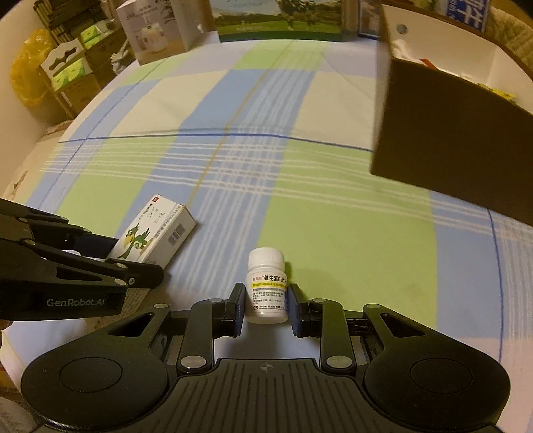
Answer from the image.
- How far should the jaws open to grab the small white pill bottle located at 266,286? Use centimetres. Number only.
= 2.4
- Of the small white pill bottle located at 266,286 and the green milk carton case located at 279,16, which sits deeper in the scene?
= green milk carton case
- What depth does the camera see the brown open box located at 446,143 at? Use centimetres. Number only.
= 14.7
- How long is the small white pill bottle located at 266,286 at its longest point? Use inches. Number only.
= 1.8
